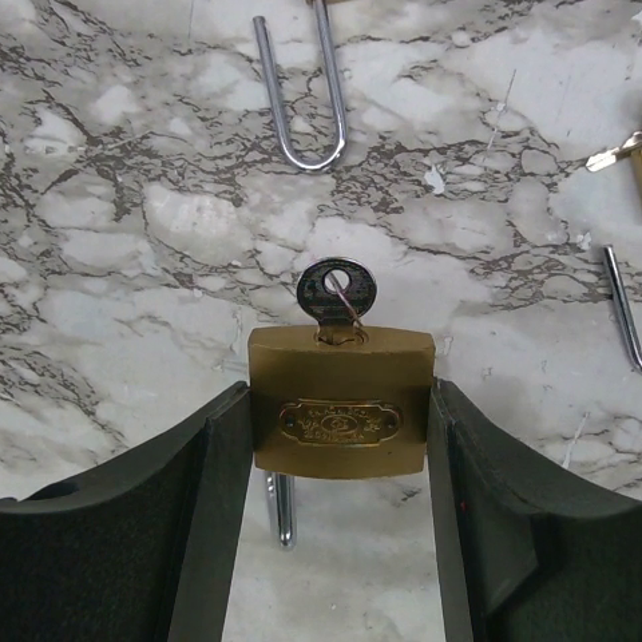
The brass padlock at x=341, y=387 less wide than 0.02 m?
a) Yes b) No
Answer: b)
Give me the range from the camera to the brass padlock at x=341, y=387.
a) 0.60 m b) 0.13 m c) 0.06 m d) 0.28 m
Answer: b)
